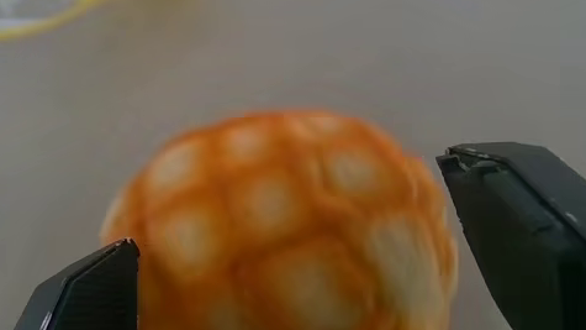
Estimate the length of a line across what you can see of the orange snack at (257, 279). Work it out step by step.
True size ≈ 6.8 cm
Edge pixels: (140, 304), (452, 239)
Apparent size = √((452 - 140)² + (304 - 239)²) = 319 px
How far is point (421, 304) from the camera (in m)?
0.095
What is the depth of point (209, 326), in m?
0.091
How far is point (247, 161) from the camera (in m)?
0.102
